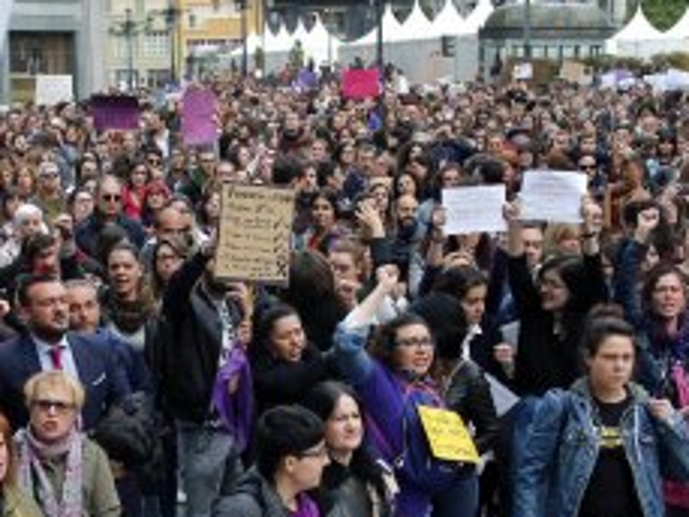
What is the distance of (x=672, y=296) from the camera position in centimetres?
704

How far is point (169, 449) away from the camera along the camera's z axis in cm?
746

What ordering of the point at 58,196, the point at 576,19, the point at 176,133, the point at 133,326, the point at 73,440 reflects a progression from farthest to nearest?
the point at 576,19, the point at 176,133, the point at 58,196, the point at 133,326, the point at 73,440

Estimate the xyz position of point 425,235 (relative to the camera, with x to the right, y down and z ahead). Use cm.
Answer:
(64, -18, 1074)

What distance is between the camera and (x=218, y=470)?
650 centimetres

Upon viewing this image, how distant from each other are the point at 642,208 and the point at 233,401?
5069 mm

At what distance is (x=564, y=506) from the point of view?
5.38 m

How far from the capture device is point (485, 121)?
2303 cm

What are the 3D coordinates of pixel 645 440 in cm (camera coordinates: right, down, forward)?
(120, 74, 543)

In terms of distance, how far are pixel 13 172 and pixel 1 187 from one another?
236 millimetres

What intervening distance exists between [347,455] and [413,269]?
554 centimetres

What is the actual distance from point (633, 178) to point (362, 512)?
333 inches

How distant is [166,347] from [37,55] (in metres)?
35.9

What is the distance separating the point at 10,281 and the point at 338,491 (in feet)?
15.5

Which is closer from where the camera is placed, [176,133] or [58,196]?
[58,196]

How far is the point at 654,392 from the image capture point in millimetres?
6845

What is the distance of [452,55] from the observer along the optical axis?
1809 inches

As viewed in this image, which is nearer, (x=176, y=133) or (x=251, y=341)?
(x=251, y=341)

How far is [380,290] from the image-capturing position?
22.4ft

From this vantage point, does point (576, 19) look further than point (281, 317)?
Yes

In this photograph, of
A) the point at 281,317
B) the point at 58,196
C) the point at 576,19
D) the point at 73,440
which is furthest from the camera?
the point at 576,19

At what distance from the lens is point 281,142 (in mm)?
20024

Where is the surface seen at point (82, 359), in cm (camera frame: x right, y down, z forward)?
(-137, 53, 668)
